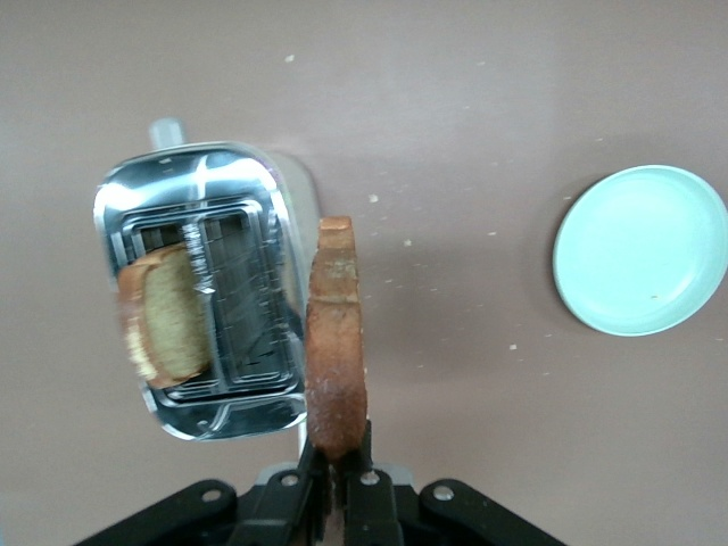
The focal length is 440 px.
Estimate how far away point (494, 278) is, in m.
0.53
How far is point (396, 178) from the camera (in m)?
0.51
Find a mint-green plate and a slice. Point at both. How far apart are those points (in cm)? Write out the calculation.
Mint-green plate: at (640, 250), depth ≈ 51.7 cm
Slice: at (163, 313), depth ≈ 33.3 cm
Difference in the image plane ≈ 48.2 cm
Depth difference = 51.7 - 33.3 = 18.4 cm
Straight-line distance = sqrt(difference in the image plane^2 + depth difference^2) = sqrt(48.2^2 + 18.4^2) = 51.6 cm
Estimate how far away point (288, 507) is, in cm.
10.3
